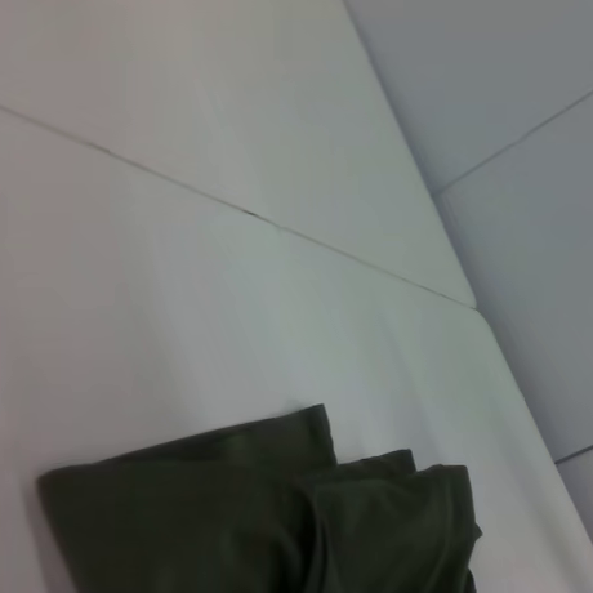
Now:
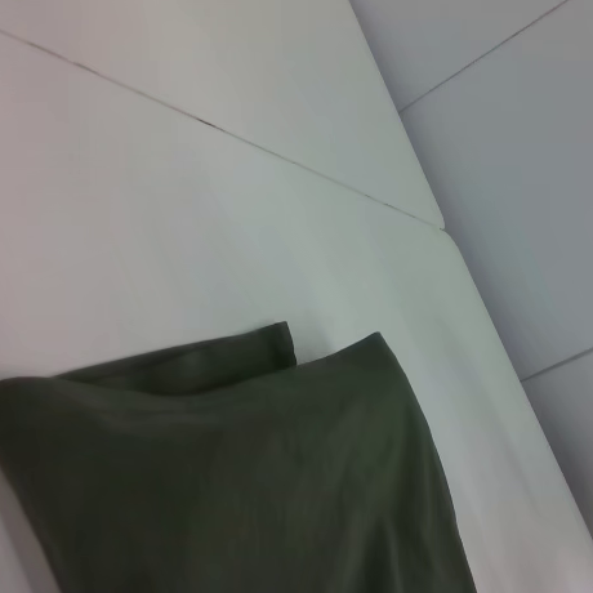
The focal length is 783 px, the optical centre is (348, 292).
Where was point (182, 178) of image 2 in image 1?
[228, 267]
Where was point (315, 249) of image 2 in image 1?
[351, 332]
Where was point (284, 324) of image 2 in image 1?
[321, 406]
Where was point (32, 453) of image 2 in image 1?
[91, 534]
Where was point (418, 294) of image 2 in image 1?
[451, 375]
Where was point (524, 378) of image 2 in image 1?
[558, 460]
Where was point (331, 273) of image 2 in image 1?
[367, 356]
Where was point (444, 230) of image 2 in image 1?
[475, 309]
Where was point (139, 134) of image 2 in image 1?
[191, 227]
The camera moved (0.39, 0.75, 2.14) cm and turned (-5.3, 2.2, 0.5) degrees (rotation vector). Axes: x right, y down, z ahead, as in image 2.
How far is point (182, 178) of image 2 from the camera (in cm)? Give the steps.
In image 1: (228, 267)
Lens distortion: small
Corrected for the turn = (228, 267) rotated by (5.3, -2.2, -0.5) degrees = (195, 195)
Disparity in y = 195 − 178 = 17 px
Pixels from centre = 195 − 292 = -97 px
Depth = (focal length × move down − pixels from centre × move ahead) ÷ disparity = (783 × 0.75 − (-97) × 2.14) ÷ 17 = (587.25 − (-207.58)) ÷ 17 = 794.83 ÷ 17 = 46.8 cm
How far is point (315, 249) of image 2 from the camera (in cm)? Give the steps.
In image 1: (351, 332)
Lens distortion: small
Corrected for the turn = (351, 332) rotated by (5.3, -2.2, -0.5) degrees = (321, 260)
Disparity in y = 260 − 249 = 11 px
Pixels from centre = 260 − 292 = -32 px
Depth = (focal length × move down − pixels from centre × move ahead) ÷ disparity = (783 × 0.75 − (-32) × 2.14) ÷ 11 = (587.25 − (-68.48)) ÷ 11 = 655.73 ÷ 11 = 59.6 cm
